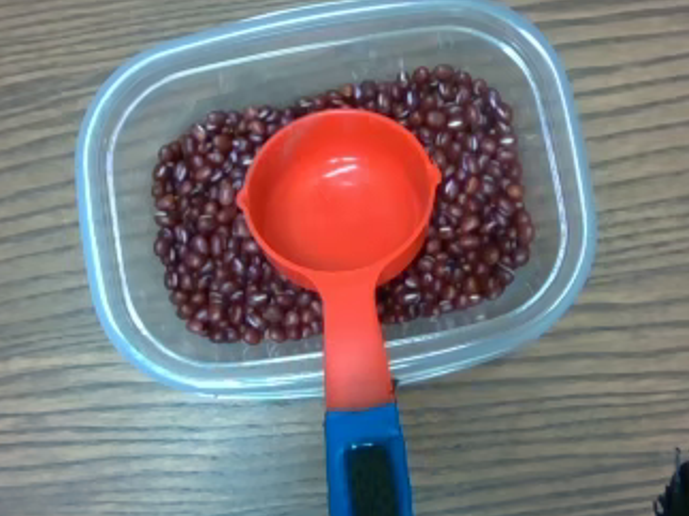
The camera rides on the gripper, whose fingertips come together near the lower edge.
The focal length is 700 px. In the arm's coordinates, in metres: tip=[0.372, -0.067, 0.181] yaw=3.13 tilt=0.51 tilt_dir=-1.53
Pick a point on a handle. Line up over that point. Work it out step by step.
Handle: at (357, 350)
Spot straight below the gripper: (341, 393)
Error right in the image ≈ 0.005 m
Error up in the image ≈ 0.012 m
Image right, in the arm's axes = (cos(yaw), sin(yaw)) = (cos(3.13), sin(3.13)) = (-1.000, 0.012)
Image up, in the arm's axes = (-sin(yaw), cos(yaw)) = (-0.012, -1.000)
Move = error right * image right + error up * image up = 0.005 * (-1.000, 0.012) + 0.012 * (-0.012, -1.000) = (-0.005, -0.012) m
New position = tip + move = (0.372, -0.067) + (-0.005, -0.012) = (0.367, -0.079) m
Length of the move = sqrt((-0.005)^2 + (-0.012)^2) = 0.013 m
Lined up before the move (within 0.02 m)? 0.013 < 0.02, so yes
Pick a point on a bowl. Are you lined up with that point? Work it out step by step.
Bowl: at (265, 60)
Spot straight below the gripper: (341, 393)
Error right in the image ≈ -0.026 m
Error up in the image ≈ 0.106 m
Image right, in the arm's axes = (cos(yaw), sin(yaw)) = (cos(3.13), sin(3.13)) = (-1.000, 0.012)
Image up, in the arm's axes = (-sin(yaw), cos(yaw)) = (-0.012, -1.000)
Move = error right * image right + error up * image up = -0.026 * (-1.000, 0.012) + 0.106 * (-0.012, -1.000) = (0.025, -0.106) m
New position = tip + move = (0.372, -0.067) + (0.025, -0.106) = (0.397, -0.173) m
Length of the move = sqrt(0.025^2 + (-0.106)^2) = 0.109 m
Lined up (within 0.02 m)? 0.109 >= 0.02, so no
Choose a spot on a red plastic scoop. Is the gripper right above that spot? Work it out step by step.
Red plastic scoop: at (338, 195)
Spot straight below the gripper: (341, 393)
Error right in the image ≈ -0.003 m
Error up in the image ≈ 0.065 m
Image right, in the arm's axes = (cos(yaw), sin(yaw)) = (cos(3.13), sin(3.13)) = (-1.000, 0.012)
Image up, in the arm's axes = (-sin(yaw), cos(yaw)) = (-0.012, -1.000)
Move = error right * image right + error up * image up = -0.003 * (-1.000, 0.012) + 0.065 * (-0.012, -1.000) = (0.002, -0.065) m
New position = tip + move = (0.372, -0.067) + (0.002, -0.065) = (0.374, -0.132) m
Length of the move = sqrt(0.002^2 + (-0.065)^2) = 0.065 m
Lined up (within 0.02 m)? 0.065 >= 0.02, so no
